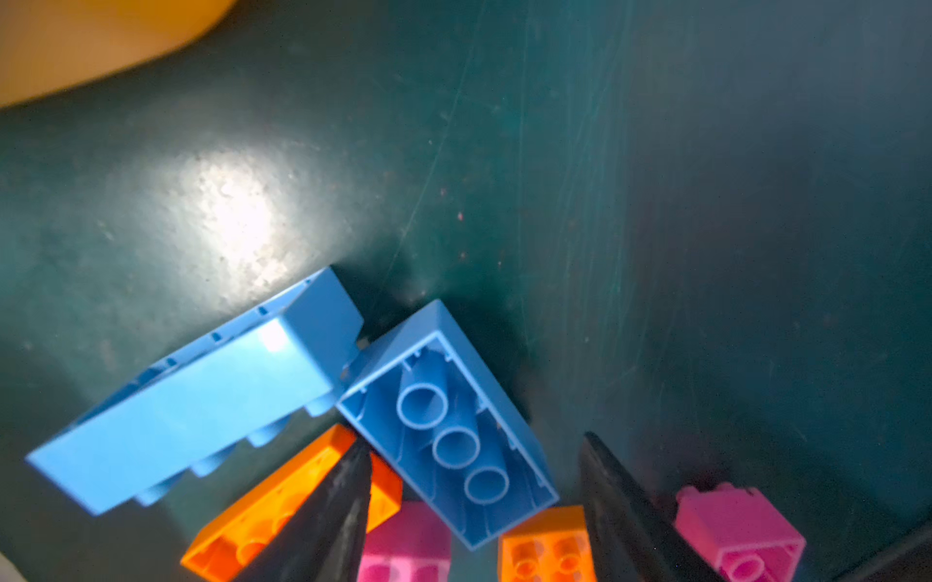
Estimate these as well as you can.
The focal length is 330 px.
**Question:** Which direction, left or right, do you sweep the orange brick seen at (x=231, y=540) to get it farther from the gripper, as the camera sees it?
**Answer:** left

**Question:** Taking error as where the robot ended minus where it should be, in image x increasing rightward: if it should be at the magenta brick seen at (x=736, y=530) but ended at the blue brick seen at (x=425, y=401), is the error positive or negative?
**Answer:** negative

**Question:** A scanner reads this picture one horizontal line at a time, beginning with the top line. Which of the blue brick seen at (x=425, y=401) or the magenta brick seen at (x=736, y=530) does it reach first?
**Answer:** the blue brick

**Question:** If this photo were mirrored by mistake, on which side of the orange brick seen at (x=231, y=540) would the magenta brick seen at (x=736, y=530) appear, left or right?
**Answer:** left

